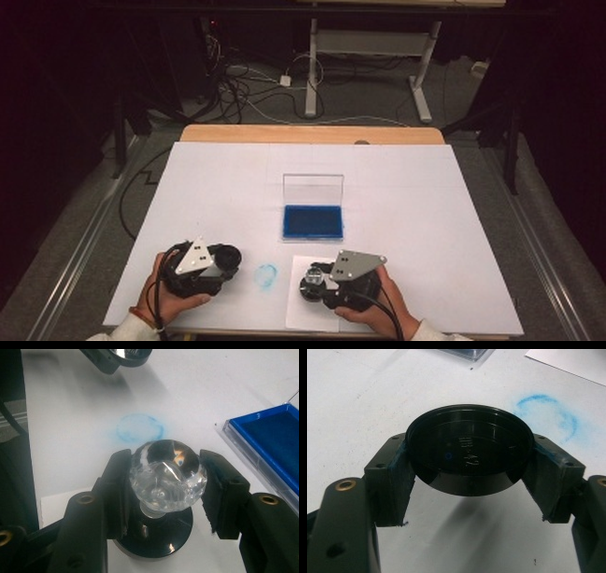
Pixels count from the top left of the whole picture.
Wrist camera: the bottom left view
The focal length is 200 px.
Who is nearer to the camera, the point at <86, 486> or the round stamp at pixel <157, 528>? The round stamp at pixel <157, 528>.
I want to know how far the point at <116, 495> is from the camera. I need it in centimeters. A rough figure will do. 7 cm.
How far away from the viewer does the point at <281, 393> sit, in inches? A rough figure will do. 11 in.
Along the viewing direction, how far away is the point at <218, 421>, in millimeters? 226 mm.
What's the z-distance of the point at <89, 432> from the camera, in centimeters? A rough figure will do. 20 cm.
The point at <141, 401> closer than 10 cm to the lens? No.
